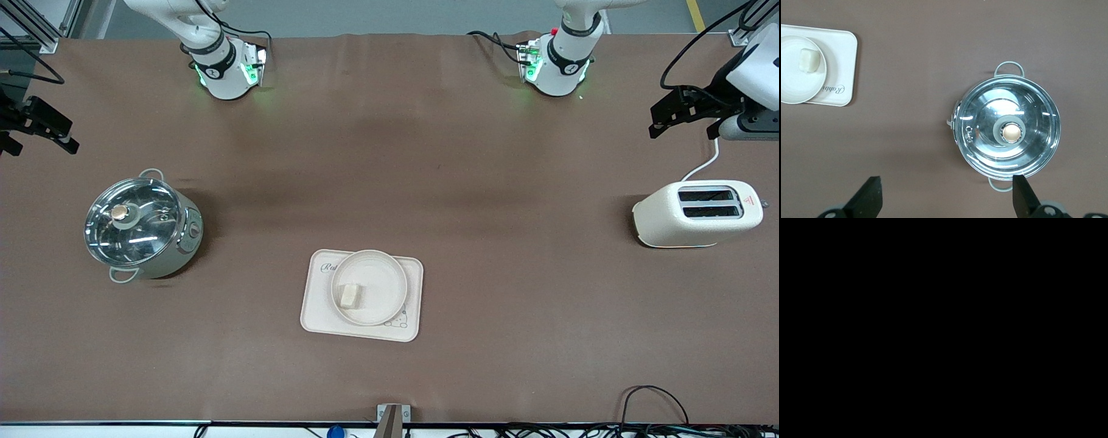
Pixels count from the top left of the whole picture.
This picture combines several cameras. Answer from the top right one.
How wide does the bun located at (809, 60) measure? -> 5.9 centimetres
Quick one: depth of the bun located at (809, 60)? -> 64.0 centimetres
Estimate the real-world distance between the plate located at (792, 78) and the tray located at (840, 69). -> 14.8 centimetres
